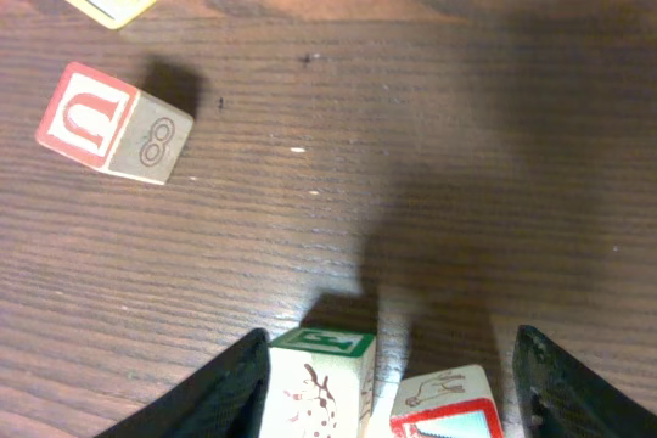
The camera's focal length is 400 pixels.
[request] Relative to the TCP, is the red-edged block at <444, 403> off to the right?
[A] No
[B] Yes
[reply] B
[request] Looking at this wrist-camera photo, should the end effector go up or down to be pointed right at the red-edged block at <444, 403>?
[A] up
[B] down
[reply] B
